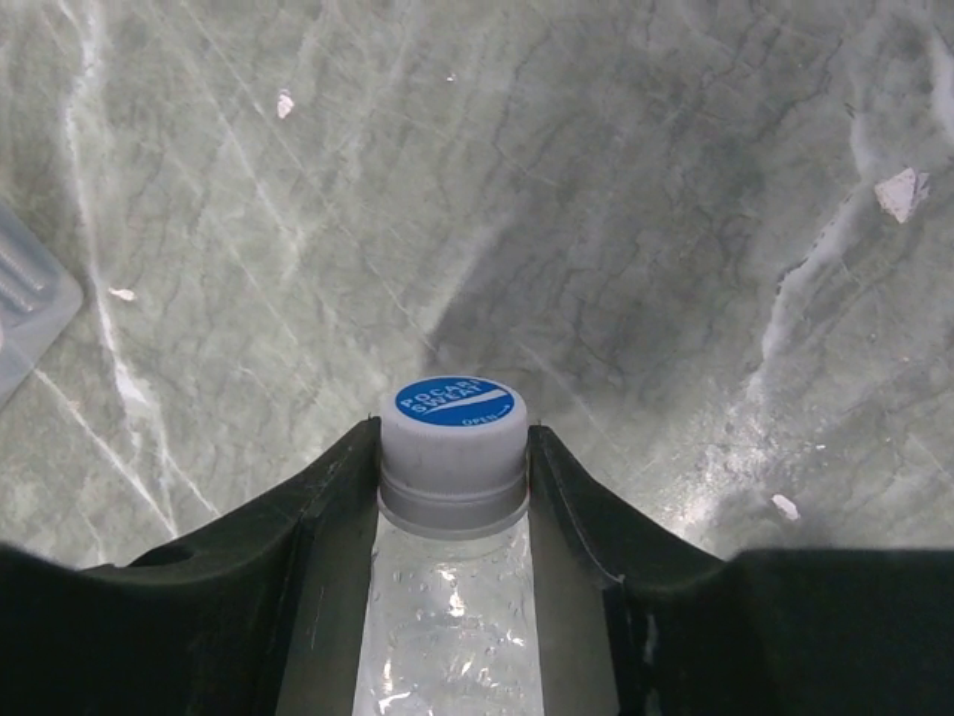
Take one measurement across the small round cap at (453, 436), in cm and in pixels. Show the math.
Real size: about 3.4 cm
Opposite edges: (453, 376), (453, 539)
Apparent size = 539 - 376 = 163 px
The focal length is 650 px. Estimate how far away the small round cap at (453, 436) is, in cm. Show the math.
Distance from the camera = focal length * real size / apparent size = 650 * 3.4 / 163 = 13.6 cm
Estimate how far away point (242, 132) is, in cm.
15.8
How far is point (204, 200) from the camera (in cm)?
16.7
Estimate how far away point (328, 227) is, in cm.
16.1
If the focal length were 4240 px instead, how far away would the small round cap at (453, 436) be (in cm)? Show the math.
Distance from the camera = focal length * real size / apparent size = 4240 * 3.4 / 163 = 88.4 cm
